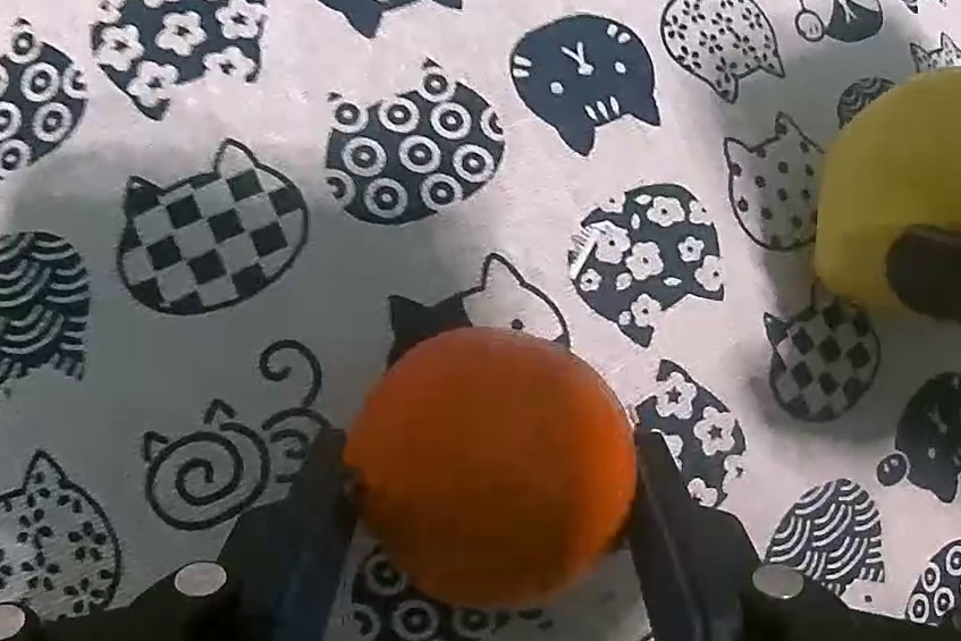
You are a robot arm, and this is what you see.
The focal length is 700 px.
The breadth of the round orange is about 0.042 metres.
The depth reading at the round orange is 0.092 metres.
